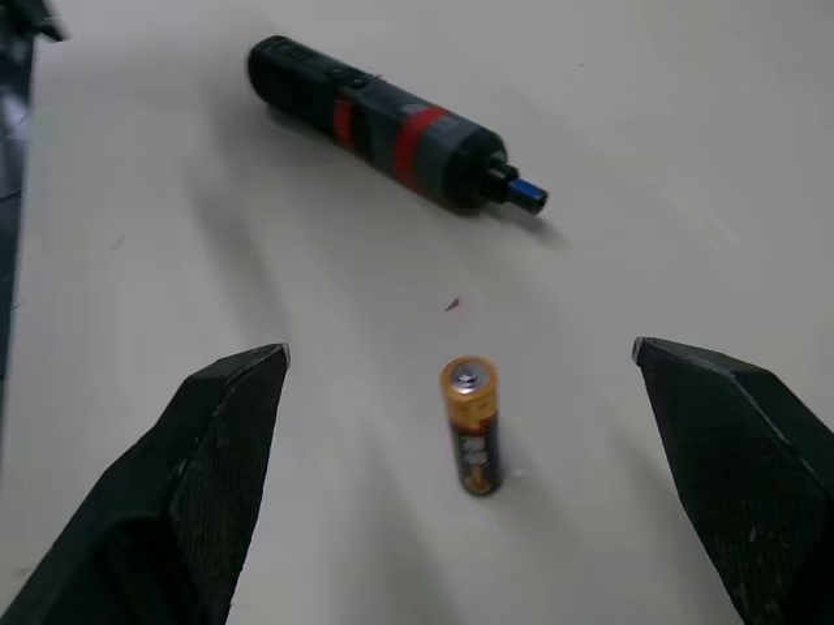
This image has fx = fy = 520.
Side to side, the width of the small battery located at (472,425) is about 1.2 centimetres.
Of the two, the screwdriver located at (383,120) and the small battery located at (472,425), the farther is the screwdriver.
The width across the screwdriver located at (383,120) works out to 3.5 centimetres.
